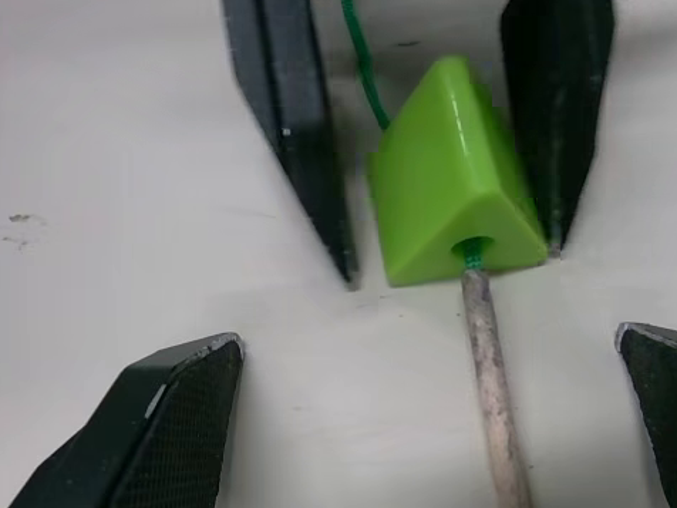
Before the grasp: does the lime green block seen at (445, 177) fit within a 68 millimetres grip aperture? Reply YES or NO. YES.
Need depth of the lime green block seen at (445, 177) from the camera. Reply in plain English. The camera depth at the lime green block seen at (445, 177) is 90 millimetres.
